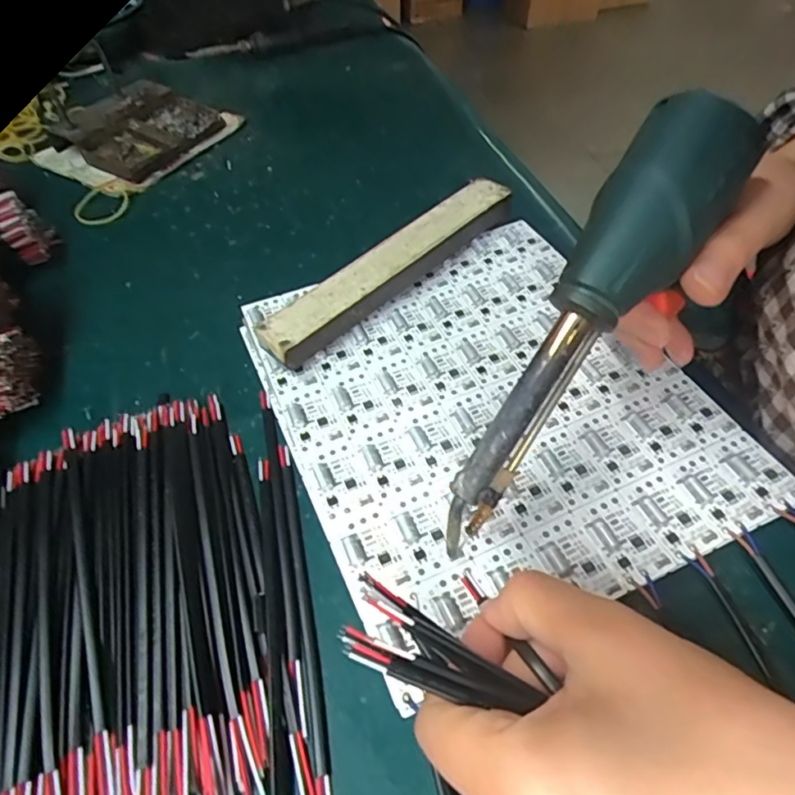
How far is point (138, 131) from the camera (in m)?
0.48
